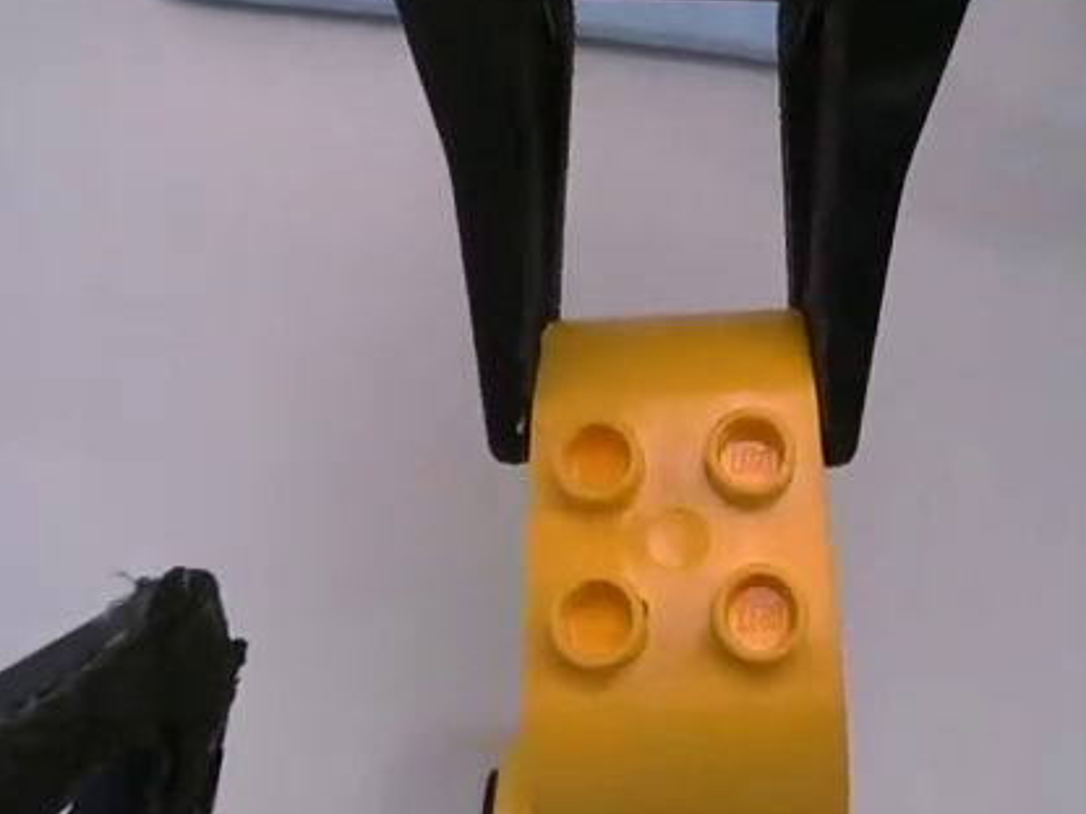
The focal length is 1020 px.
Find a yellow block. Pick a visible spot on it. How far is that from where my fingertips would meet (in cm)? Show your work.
Where the fingertips would meet: at (693, 632), depth ≈ 9.5 cm
Yellow block: at (685, 690), depth ≈ 9.8 cm
Ahead = object depth − fingertip depth = 9.8 − 9.5 = 0.3 cm
Right of the fingertips ≈ -0.1 cm
Down from the fingertips ≈ 0.7 cm
Straight-line distance = √(ahead² + right² + down²) = √(0.3² + (-0.1)² + 0.7²) = 0.8 cm
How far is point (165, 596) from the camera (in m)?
0.085
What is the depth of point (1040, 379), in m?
0.368
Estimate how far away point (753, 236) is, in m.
0.404
